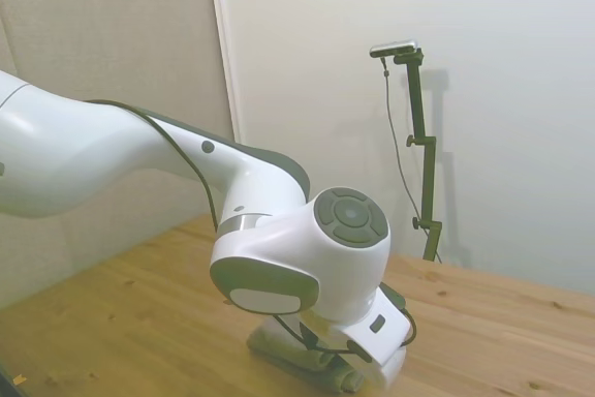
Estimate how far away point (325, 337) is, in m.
0.53
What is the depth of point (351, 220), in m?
0.36
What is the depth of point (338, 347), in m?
0.52
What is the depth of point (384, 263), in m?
0.38
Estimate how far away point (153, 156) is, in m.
0.42
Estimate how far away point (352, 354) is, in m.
0.49
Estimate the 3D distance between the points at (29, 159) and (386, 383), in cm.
43.3
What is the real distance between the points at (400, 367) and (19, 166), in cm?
44.2
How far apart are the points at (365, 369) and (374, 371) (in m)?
0.02
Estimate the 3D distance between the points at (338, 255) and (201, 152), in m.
0.18
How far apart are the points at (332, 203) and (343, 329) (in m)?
0.16
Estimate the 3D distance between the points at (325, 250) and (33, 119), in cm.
26.2
